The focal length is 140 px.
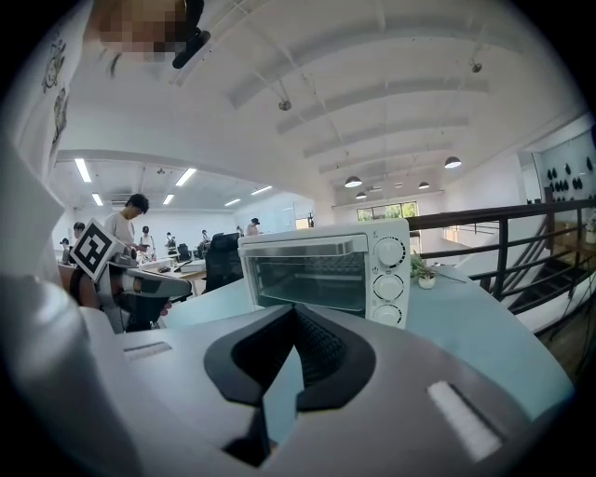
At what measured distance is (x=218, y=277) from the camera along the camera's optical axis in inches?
48.42

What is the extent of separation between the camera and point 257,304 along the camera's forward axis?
410 millimetres

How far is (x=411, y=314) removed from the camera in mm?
297

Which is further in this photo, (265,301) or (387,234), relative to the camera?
(265,301)

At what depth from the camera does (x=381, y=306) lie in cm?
22.2

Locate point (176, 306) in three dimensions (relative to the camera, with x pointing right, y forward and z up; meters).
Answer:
(-0.562, 0.490, -0.330)

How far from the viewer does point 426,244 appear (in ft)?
11.966

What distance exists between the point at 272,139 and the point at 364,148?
2754 mm

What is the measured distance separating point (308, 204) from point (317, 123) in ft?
9.702

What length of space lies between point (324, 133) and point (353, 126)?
782mm

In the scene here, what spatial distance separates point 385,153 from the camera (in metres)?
3.733

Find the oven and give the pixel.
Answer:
[326,270]

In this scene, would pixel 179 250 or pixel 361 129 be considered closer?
pixel 361 129

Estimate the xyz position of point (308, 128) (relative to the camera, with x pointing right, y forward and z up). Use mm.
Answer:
(286, 3022, 2696)

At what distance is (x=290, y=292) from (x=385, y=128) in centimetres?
451.4

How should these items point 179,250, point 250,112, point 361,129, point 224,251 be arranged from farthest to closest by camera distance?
1. point 179,250
2. point 361,129
3. point 250,112
4. point 224,251

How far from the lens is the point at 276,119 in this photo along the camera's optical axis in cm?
261.4

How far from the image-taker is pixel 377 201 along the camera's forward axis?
5249mm
